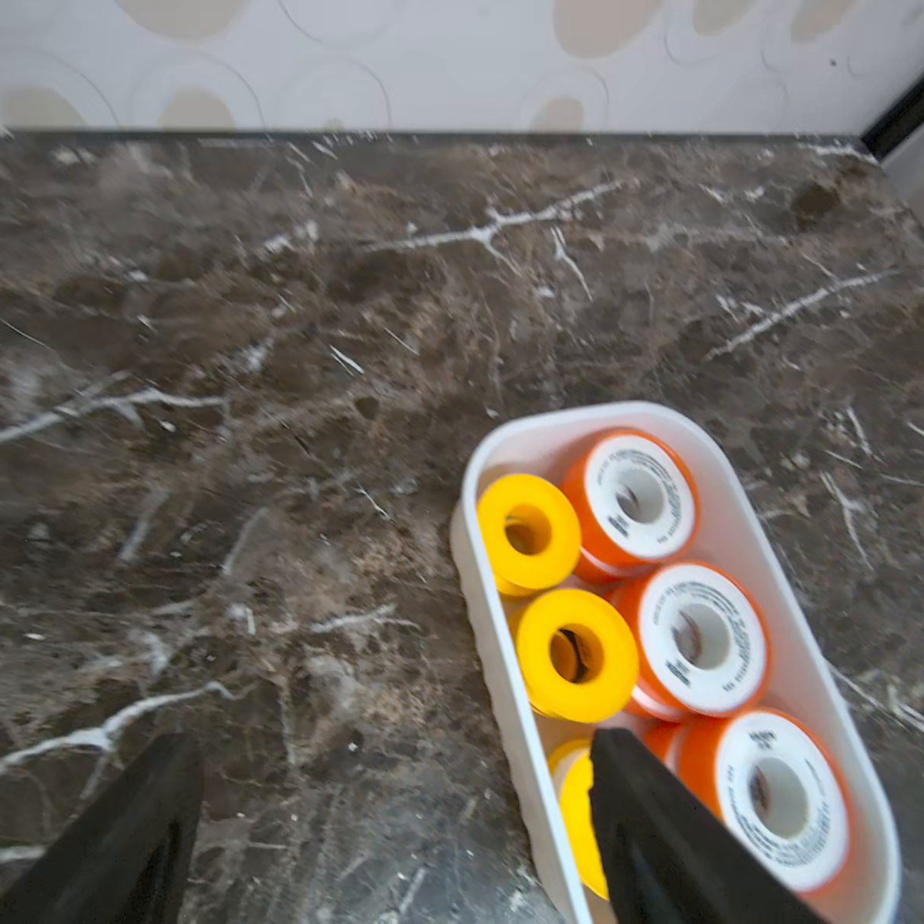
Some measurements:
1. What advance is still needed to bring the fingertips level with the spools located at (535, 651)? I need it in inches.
Around 4.9 inches to go.
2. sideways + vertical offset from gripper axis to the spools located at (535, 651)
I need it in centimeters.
Shift 7.1 centimeters right and 10.5 centimeters down.
